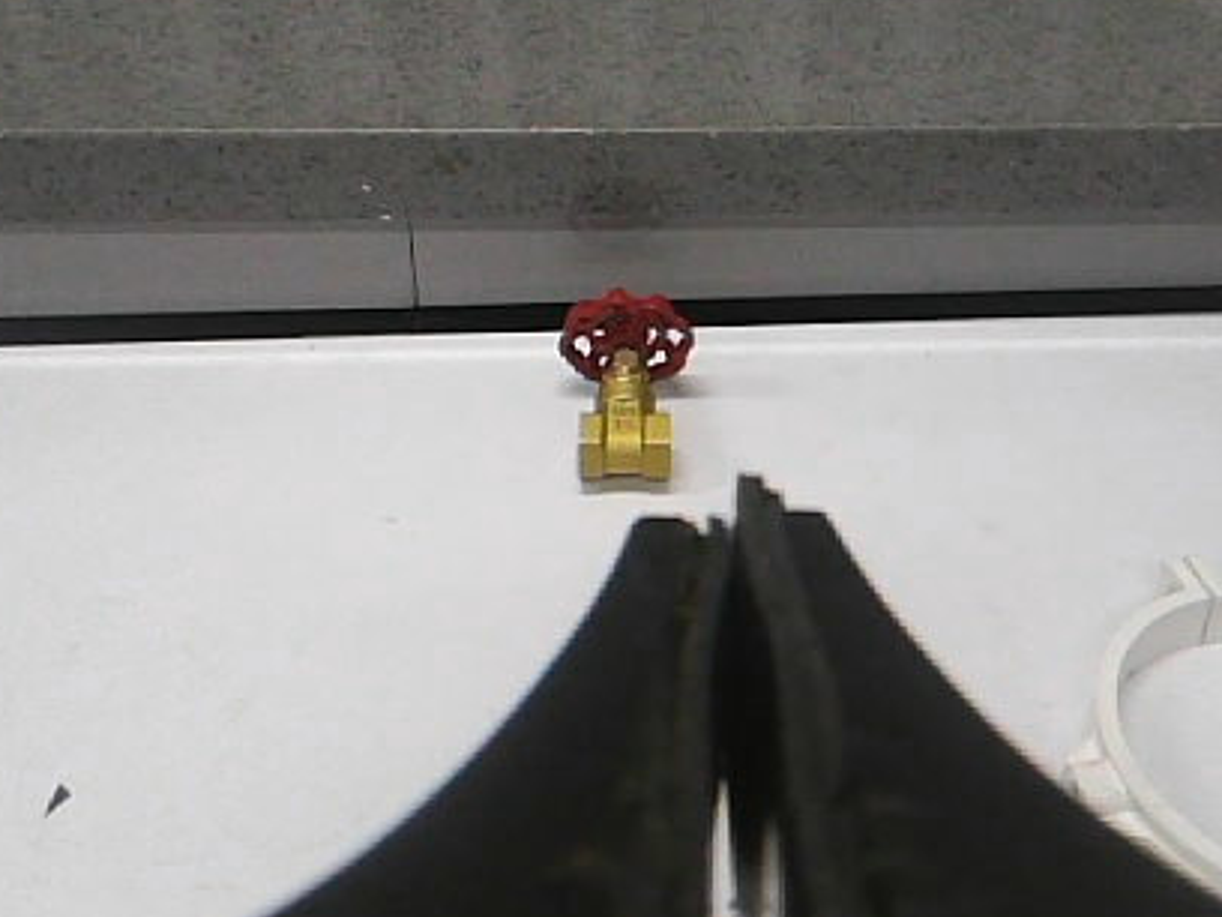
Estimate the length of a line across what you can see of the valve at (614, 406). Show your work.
Real span ≈ 7.2 cm
Edge pixels: (602, 477), (634, 294)
Span in the image = √((634 - 602)² + (477 - 294)²) = 186 px
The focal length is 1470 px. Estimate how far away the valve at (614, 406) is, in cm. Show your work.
Distance from the camera = focal length × real span / span in the image = 1470 × 7.2 / 186 = 56.9 cm
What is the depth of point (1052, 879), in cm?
6.9
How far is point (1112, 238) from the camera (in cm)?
62.3
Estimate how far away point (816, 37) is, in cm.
65.0
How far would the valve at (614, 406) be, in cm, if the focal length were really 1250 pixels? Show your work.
Distance from the camera = focal length × real span / span in the image = 1250 × 7.2 / 186 = 48.4 cm
